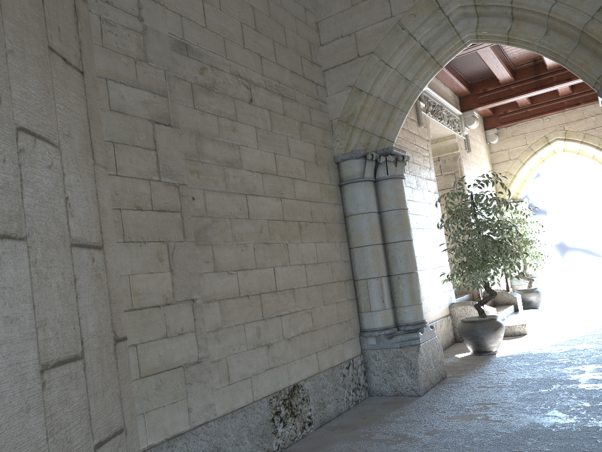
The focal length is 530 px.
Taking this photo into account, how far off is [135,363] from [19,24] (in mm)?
1245

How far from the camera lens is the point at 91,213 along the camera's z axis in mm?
1906

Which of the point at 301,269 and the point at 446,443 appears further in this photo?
the point at 301,269

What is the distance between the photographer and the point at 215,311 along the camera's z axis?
250cm

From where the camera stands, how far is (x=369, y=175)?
3.79 meters

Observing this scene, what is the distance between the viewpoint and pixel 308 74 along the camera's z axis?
374 cm

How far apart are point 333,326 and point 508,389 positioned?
3.91 ft

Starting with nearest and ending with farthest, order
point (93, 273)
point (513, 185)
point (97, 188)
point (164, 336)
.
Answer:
point (93, 273)
point (97, 188)
point (164, 336)
point (513, 185)

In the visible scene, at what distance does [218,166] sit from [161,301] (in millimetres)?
817

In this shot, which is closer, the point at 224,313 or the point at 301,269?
the point at 224,313

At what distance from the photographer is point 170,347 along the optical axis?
2.22 m

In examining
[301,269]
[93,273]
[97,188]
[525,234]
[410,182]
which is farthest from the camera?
[525,234]

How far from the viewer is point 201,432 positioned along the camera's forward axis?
2262mm

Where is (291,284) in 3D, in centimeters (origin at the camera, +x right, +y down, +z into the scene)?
(-6, 35, 310)

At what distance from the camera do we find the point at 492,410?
2.93 meters

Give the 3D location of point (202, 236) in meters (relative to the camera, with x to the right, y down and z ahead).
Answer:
(-0.47, 0.05, 2.52)

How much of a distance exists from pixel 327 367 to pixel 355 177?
1.35 metres

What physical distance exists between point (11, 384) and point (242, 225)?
5.28 ft

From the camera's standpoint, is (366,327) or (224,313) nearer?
(224,313)

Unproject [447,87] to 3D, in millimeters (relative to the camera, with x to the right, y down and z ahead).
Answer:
(1960, -1849, 7116)

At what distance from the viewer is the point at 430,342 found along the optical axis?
12.4ft

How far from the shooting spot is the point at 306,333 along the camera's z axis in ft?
10.3

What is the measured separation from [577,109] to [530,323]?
424 cm
